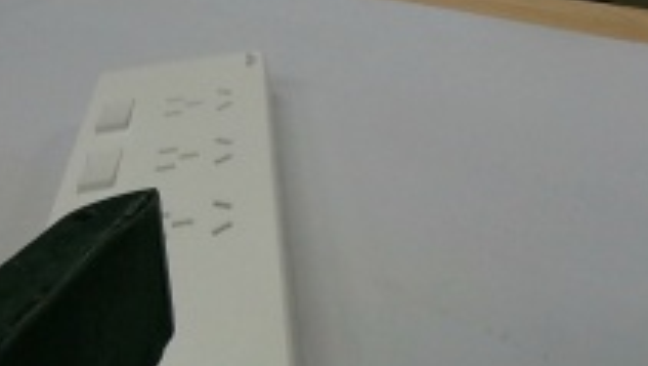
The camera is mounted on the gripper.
the spot at (222,355) to the spot at (16,164) straight line (cm) = 19.4
the spot at (391,364) ↔ the spot at (145,118) distance (cm) = 16.6
far object the spot at (121,275) vs the spot at (222,355) = spot at (222,355)
camera depth of the spot at (16,164) (cm) = 34.1
